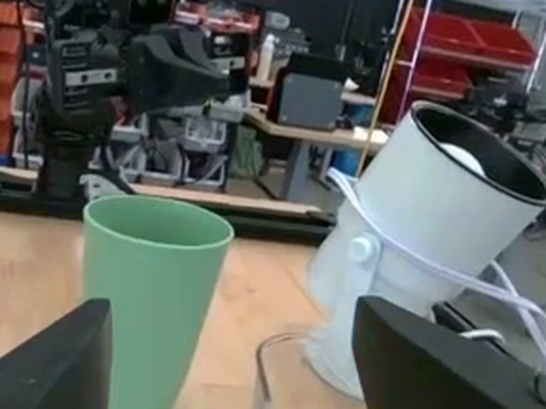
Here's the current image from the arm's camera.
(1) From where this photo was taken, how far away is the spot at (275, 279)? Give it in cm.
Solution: Roughly 64.1 cm.
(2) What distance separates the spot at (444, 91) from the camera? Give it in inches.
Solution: Roughly 169.7 in.
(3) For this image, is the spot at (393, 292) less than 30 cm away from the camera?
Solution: No.
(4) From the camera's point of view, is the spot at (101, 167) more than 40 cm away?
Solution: Yes.
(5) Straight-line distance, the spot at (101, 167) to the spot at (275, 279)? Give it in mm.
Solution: Roughly 242 mm.
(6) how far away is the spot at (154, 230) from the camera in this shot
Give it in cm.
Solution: Roughly 38.2 cm.
